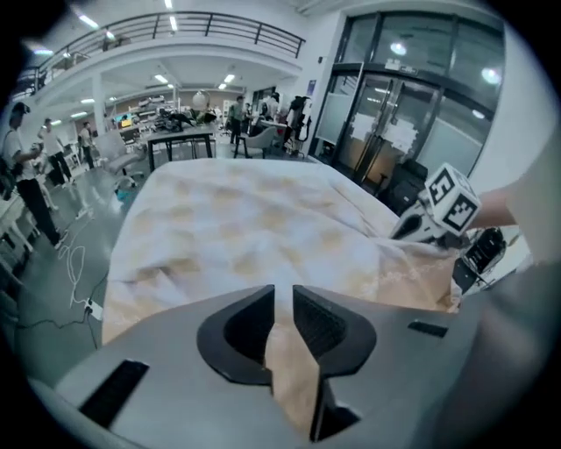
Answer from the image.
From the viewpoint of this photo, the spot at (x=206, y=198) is 24 cm away.
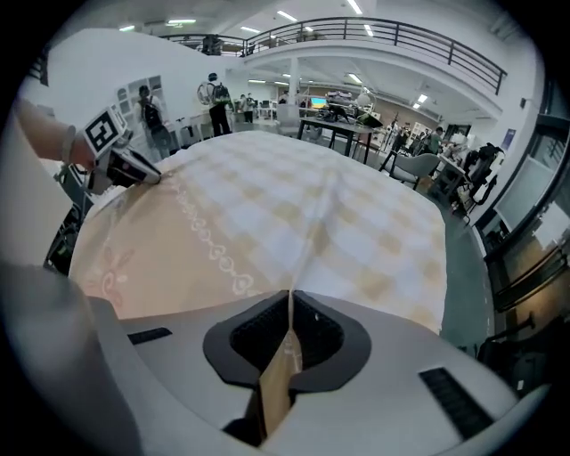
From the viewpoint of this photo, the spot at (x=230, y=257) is 13 cm away.
